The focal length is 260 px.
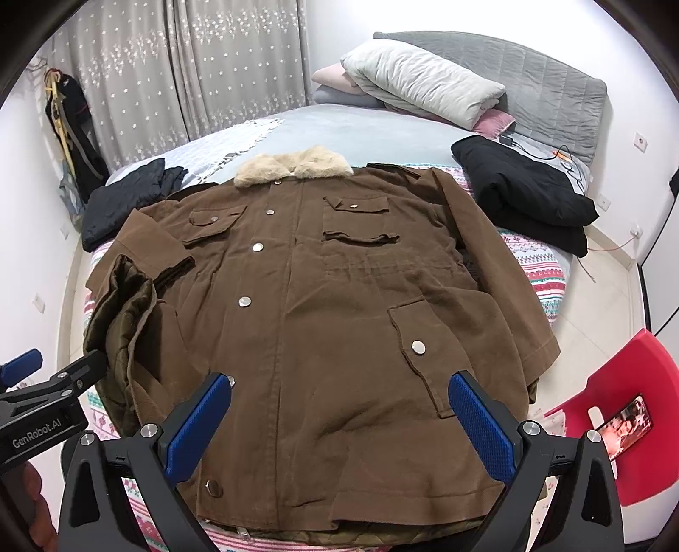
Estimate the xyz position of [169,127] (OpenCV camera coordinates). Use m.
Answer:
(-1.476, -1.464, 1.544)

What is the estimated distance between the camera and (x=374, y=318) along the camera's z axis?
0.27m

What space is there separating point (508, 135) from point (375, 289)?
1377mm

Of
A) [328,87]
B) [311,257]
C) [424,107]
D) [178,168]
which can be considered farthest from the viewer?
[328,87]

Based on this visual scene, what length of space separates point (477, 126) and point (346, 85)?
844 mm

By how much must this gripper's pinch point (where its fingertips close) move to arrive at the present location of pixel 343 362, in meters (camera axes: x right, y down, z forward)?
(0.002, 0.024, 0.102)

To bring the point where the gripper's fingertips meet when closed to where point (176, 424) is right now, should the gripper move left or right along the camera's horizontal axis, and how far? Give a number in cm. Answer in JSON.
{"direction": "left", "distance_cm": 5.6}

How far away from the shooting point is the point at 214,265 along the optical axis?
34.3 cm

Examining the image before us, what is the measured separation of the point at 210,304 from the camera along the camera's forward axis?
0.29 m

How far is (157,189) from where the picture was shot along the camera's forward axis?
0.49 meters

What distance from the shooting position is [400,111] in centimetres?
116.5

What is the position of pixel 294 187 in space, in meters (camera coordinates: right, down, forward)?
(-0.091, -0.220, 0.491)

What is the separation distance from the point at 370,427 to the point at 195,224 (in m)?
0.44

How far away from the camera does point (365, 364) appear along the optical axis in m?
0.23

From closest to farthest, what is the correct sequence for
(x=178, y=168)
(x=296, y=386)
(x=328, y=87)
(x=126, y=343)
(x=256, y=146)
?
1. (x=126, y=343)
2. (x=296, y=386)
3. (x=178, y=168)
4. (x=256, y=146)
5. (x=328, y=87)

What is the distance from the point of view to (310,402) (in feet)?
0.68

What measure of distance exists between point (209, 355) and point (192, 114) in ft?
8.14

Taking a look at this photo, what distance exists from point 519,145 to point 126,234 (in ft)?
4.95

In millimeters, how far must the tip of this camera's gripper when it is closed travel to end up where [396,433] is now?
100

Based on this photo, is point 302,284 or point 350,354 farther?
point 302,284

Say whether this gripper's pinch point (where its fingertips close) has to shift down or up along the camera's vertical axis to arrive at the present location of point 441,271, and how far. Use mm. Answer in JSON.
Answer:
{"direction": "up", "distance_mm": 68}

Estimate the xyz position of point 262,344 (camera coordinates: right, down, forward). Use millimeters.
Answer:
(-77, 48, 250)

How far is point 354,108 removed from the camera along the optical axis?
1.21 metres

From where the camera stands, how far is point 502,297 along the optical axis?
0.26m

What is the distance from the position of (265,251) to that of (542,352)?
0.38 m

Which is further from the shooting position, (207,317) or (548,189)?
(548,189)

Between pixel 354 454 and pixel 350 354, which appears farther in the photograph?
pixel 350 354
